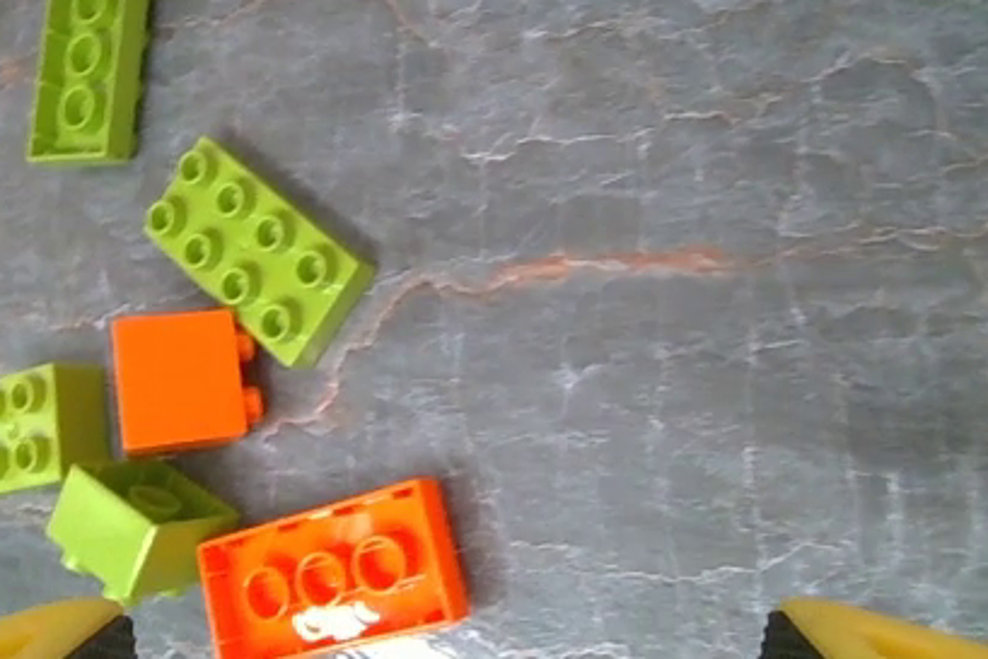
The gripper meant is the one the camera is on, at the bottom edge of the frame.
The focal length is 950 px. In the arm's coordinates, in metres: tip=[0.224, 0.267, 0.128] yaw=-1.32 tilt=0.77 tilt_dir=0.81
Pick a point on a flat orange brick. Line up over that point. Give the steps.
Flat orange brick: at (334, 578)
Going straight down, the gripper lands at: (699, 547)
Error right in the picture ~ -0.082 m
Error up in the picture ~ -0.009 m
Picture right, in the arm's axes = (cos(yaw), sin(yaw)) = (cos(-1.32), sin(-1.32)) = (0.248, -0.969)
Picture up, in the arm's axes = (-sin(yaw), cos(yaw)) = (0.969, 0.248)
Move = error right * picture right + error up * picture up = -0.082 * (0.248, -0.969) + (-0.009) * (0.969, 0.248) = (-0.029, 0.077) m
Goal = tip + move = (0.224, 0.267) + (-0.029, 0.077) = (0.195, 0.344) m
Distance to move = sqrt((-0.029)**2 + 0.077**2) = 0.082 m
Already lined up (within 0.02 m)? 0.082 >= 0.02, so no
